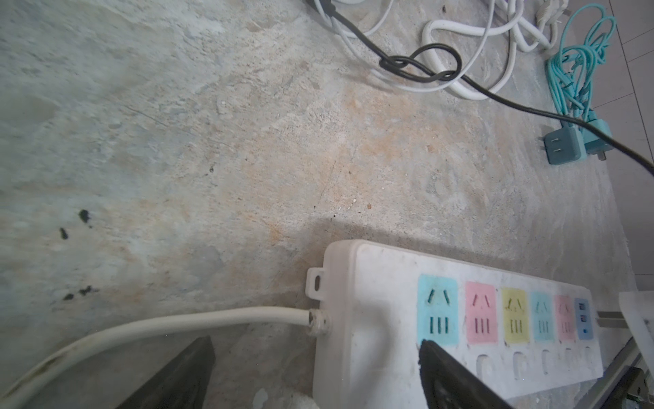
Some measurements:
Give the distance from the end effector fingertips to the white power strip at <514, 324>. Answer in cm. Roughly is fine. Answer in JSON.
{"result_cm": 16}
